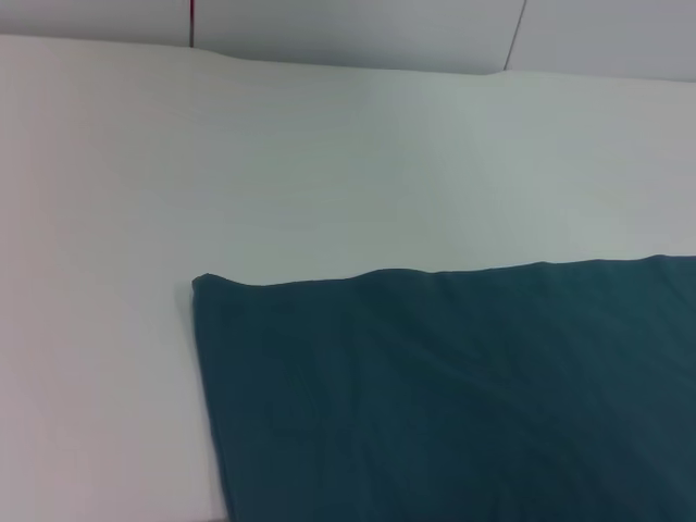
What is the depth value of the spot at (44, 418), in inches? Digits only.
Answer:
13.2
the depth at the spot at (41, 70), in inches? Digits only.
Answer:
25.5
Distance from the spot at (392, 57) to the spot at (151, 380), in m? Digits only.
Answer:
0.566
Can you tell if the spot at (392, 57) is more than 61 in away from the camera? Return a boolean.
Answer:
False
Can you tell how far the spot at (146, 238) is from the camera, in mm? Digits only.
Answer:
466
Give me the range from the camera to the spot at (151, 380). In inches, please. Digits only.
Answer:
14.4
